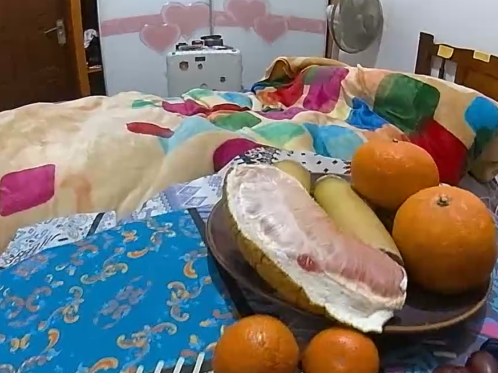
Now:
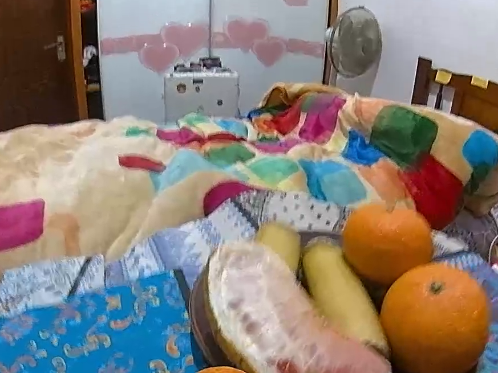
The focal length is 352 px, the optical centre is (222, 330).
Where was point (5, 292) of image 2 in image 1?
[18, 248]
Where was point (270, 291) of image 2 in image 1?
[285, 199]
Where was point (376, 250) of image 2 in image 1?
[383, 176]
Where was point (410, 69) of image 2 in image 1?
[412, 44]
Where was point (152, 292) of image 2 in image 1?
[167, 227]
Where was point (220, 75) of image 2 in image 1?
[222, 52]
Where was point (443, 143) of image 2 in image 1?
[445, 109]
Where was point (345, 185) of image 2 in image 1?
[350, 146]
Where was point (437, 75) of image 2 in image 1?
[439, 50]
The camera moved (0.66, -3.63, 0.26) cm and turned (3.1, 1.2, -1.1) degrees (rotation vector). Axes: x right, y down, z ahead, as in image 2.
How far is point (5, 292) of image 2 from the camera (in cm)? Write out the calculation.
In image 1: (18, 248)
Lens distortion: too large to triangulate
Depth ~ 33.8 cm
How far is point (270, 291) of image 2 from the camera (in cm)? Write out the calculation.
In image 1: (285, 199)
Lens distortion: too large to triangulate
Depth ~ 16.6 cm
